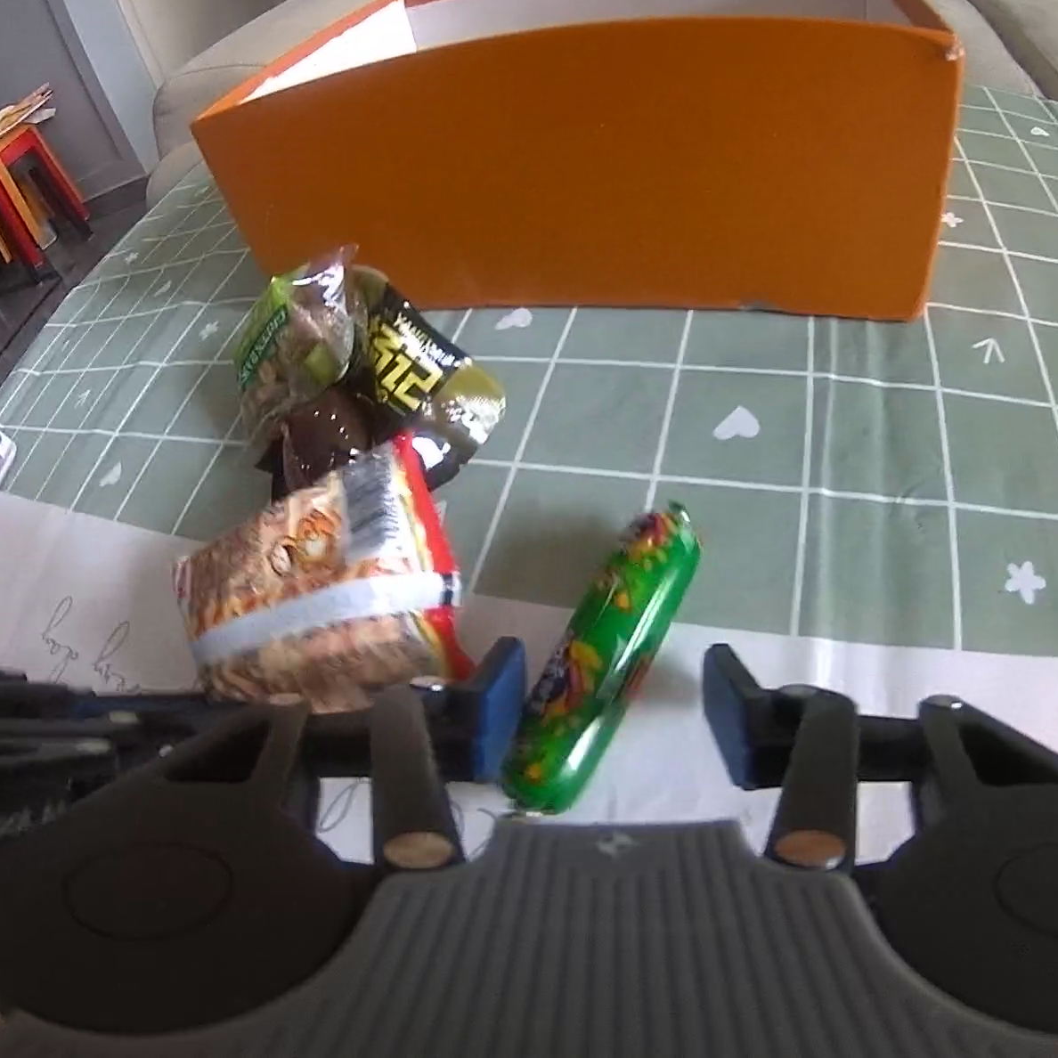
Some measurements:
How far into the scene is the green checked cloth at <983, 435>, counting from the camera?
20.1 cm.
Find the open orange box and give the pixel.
<609, 168>
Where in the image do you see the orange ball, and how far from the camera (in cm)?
I don't see any orange ball in this image.
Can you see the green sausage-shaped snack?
Yes.
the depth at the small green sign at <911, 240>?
The camera can't see the small green sign from here.
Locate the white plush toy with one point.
This photo doesn't show any white plush toy.
